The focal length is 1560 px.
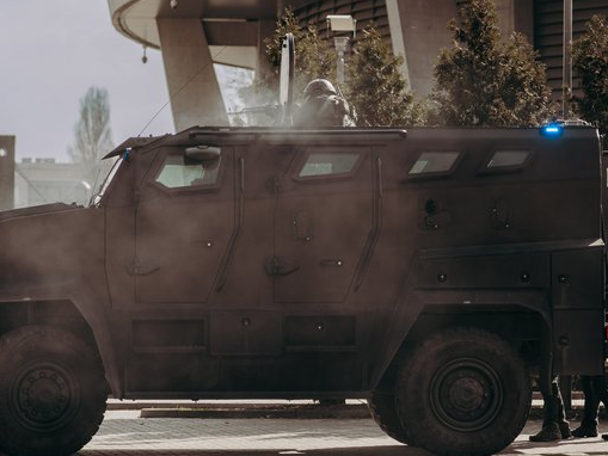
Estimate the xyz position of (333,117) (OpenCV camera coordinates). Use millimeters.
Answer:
(277, -1026, 14495)

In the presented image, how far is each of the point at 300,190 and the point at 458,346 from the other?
1877 mm

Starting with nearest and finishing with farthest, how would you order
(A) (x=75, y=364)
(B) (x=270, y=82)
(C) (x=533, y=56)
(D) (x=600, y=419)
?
(A) (x=75, y=364), (D) (x=600, y=419), (C) (x=533, y=56), (B) (x=270, y=82)

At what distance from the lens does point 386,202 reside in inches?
521

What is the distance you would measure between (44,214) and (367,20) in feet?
89.9

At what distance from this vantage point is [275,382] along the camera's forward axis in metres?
13.1

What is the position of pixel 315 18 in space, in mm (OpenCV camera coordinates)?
(322, -5659, 42073)

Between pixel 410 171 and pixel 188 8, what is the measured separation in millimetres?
33367

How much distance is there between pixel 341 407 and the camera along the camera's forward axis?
19331 millimetres

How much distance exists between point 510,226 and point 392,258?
42.2 inches

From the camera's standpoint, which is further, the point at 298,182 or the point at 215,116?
the point at 215,116

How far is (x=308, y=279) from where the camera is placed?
13.2 metres

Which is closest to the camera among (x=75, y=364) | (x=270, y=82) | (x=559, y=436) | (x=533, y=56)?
(x=75, y=364)

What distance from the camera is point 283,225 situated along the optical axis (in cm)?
1317

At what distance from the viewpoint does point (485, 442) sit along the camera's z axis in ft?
43.4

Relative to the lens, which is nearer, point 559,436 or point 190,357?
point 190,357

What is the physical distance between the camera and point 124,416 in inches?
756

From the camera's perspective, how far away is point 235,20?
4839 centimetres

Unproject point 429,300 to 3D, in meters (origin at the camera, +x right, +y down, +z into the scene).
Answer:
(1.06, 0.61, 13.21)

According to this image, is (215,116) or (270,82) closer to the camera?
(270,82)

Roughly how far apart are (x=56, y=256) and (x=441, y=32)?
23673 millimetres

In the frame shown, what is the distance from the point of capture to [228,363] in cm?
1302

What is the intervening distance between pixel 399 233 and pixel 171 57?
116 ft
